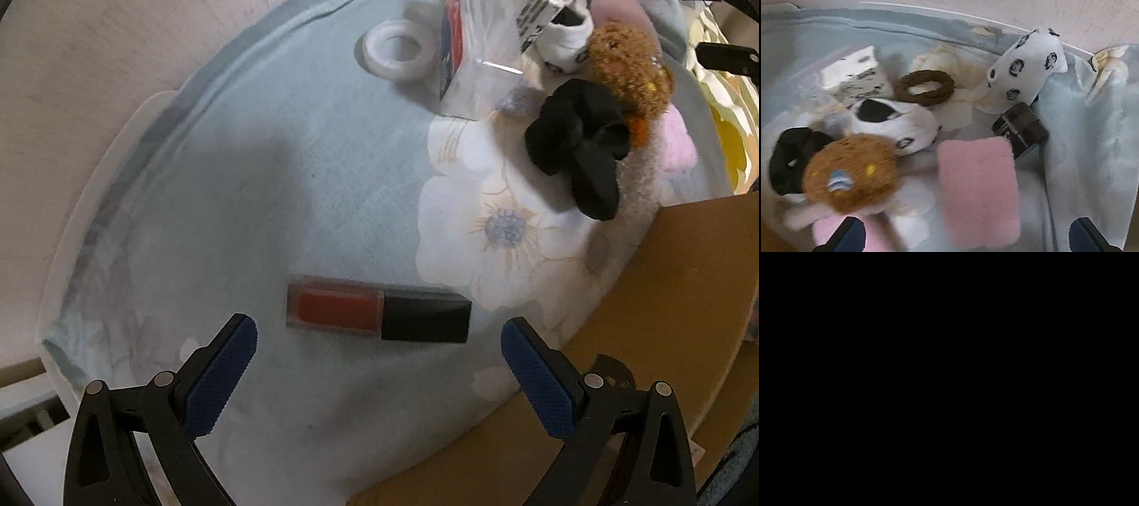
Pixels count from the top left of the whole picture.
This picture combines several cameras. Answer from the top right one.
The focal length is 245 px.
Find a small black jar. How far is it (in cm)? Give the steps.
Pixel: (1021, 130)
Edges: (1005, 111), (1031, 147)
Span in the image = √((1031 − 1005)² + (147 − 111)²) = 44 px
Physical span ≈ 2.6 cm
Distance from the camera = focal length × physical span ÷ span in the image = 245 × 2.6 ÷ 44 = 14.5 cm
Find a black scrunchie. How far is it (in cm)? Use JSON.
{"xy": [794, 162], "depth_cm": 12.1}
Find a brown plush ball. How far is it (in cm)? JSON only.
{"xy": [850, 173], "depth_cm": 10.4}
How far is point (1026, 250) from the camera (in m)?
0.149
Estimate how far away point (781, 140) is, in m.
0.123
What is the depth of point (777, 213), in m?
0.157
